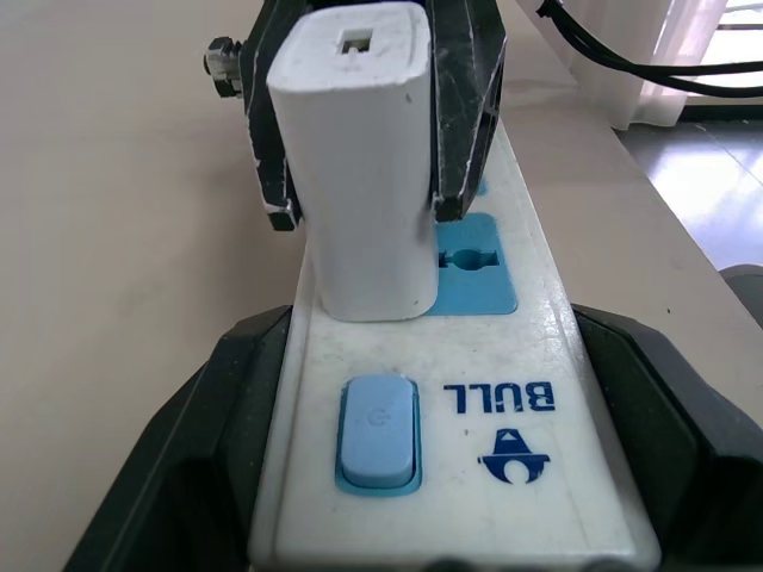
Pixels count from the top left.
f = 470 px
The estimate for the length of the blue end switch at (378, 433) is 1.8 centimeters.
From the look of it, the long white plastic power strip at (525, 359) is 8.3 centimeters from the camera.
From the image, the width of the blue end switch at (378, 433) is estimated at 1.1 centimeters.
